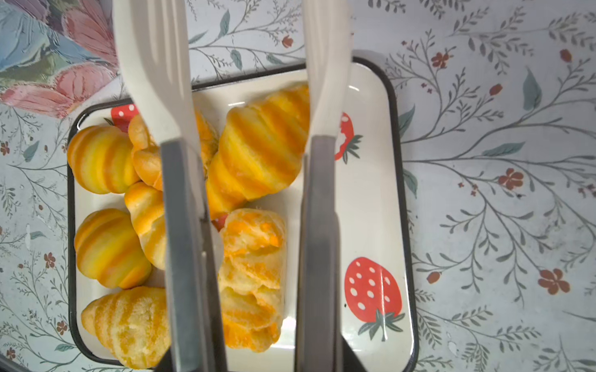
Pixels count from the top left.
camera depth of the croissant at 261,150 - 0.219 meters
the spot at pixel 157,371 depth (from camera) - 0.059 meters
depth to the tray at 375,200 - 0.249 meters
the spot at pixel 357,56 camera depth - 0.259 meters
